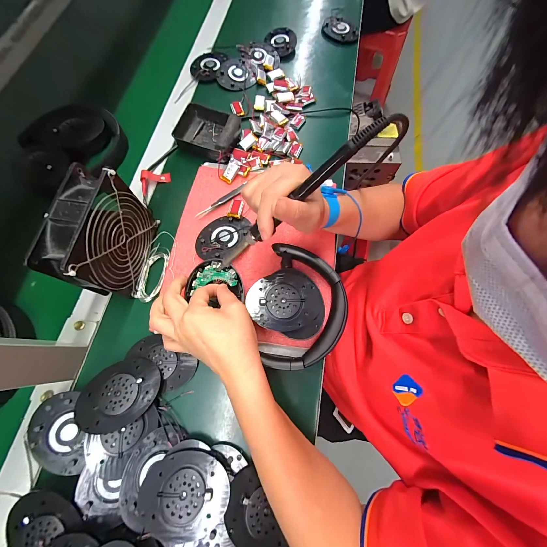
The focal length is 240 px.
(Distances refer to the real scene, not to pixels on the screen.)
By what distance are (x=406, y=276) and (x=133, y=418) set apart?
13.71 inches

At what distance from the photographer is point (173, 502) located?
236 mm

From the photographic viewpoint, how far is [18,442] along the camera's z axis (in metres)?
0.274

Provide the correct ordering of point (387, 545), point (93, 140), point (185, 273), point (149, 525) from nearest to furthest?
point (387, 545) → point (149, 525) → point (185, 273) → point (93, 140)

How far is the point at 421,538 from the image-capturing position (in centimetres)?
17.4

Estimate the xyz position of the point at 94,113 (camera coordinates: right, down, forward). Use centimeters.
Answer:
(-30.3, -27.0, 40.7)

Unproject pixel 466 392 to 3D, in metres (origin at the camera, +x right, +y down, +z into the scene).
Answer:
(0.148, 0.091, 0.185)

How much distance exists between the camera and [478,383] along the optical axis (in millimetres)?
178

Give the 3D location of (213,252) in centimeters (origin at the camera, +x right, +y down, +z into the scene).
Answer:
(-8.4, -3.0, 33.5)

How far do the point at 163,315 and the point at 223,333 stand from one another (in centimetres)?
8.4

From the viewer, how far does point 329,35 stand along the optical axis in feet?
1.763

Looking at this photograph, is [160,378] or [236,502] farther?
[160,378]

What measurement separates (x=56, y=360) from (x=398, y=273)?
405mm

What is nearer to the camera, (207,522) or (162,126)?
(207,522)

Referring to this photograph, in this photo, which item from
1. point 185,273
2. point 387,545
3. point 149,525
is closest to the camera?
point 387,545

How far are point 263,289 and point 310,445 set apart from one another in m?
0.176

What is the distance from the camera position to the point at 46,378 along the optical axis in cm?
25.7

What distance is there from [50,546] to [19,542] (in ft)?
0.121

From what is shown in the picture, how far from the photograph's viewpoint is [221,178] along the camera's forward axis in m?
0.383

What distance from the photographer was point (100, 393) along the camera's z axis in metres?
0.270

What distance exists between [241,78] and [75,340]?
530mm

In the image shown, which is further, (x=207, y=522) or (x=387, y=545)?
(x=207, y=522)

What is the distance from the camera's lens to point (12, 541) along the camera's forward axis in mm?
234
